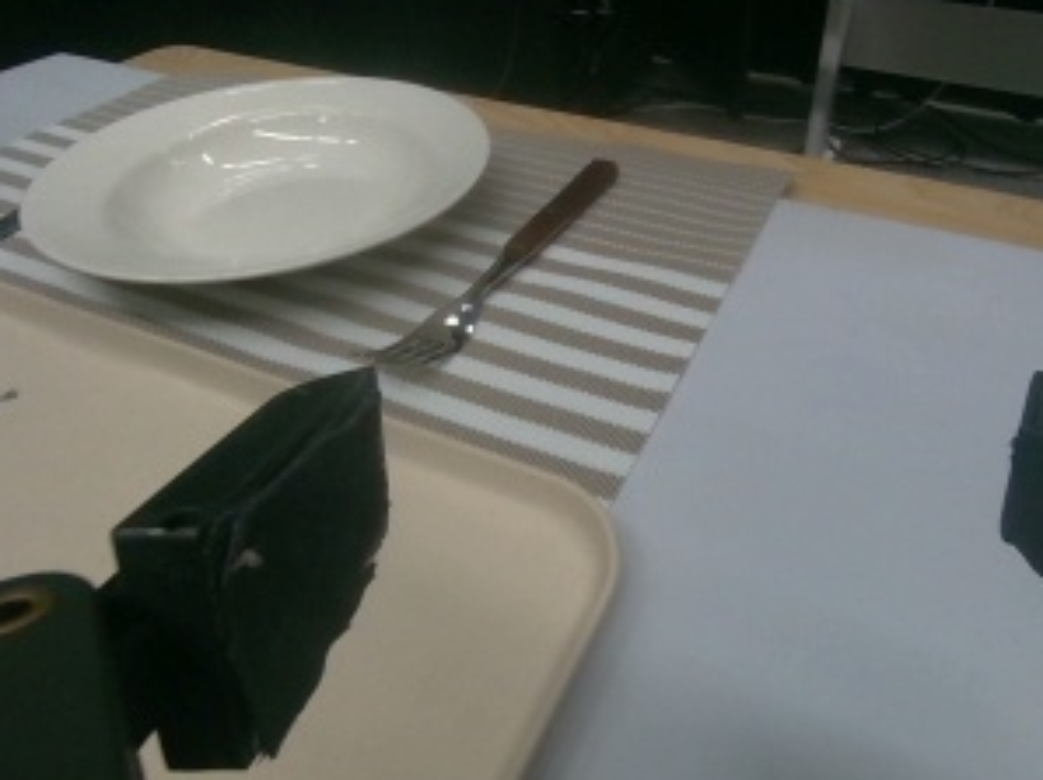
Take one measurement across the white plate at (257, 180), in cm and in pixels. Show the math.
Actual size ≈ 21.0 cm
Opposite edges: (23, 226), (489, 133)
Size in pixels = √((489 - 23)² + (226 - 133)²) = 475 px
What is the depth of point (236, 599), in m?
0.063
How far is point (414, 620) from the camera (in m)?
0.220
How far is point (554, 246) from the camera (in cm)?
37.6
